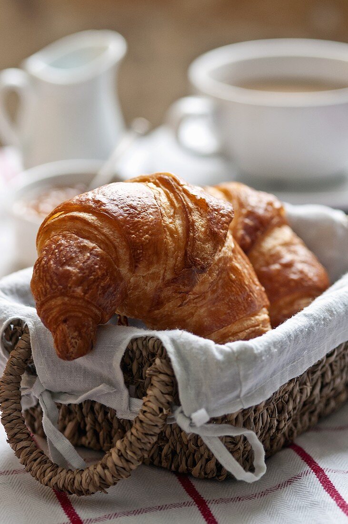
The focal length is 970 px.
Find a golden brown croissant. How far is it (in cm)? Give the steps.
Location: (144, 265)
Edges: (37, 258), (253, 271)
Apparent span = √((253 - 37)² + (271 - 258)²) = 216 px
Actual span ≈ 10.2 cm
Depth = focal length × actual span / apparent span = 970 × 10.2 / 216 = 45.8 cm
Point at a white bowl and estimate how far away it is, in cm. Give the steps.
Location: (38, 184)
Edges: (15, 262), (69, 160)
Apparent span = √((69 - 15)² + (262 - 160)²) = 115 px
Actual span ≈ 8.2 cm
Depth = focal length × actual span / apparent span = 970 × 8.2 / 115 = 69.2 cm
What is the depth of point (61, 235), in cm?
45.3
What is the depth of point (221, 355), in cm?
43.9
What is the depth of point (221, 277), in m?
0.478
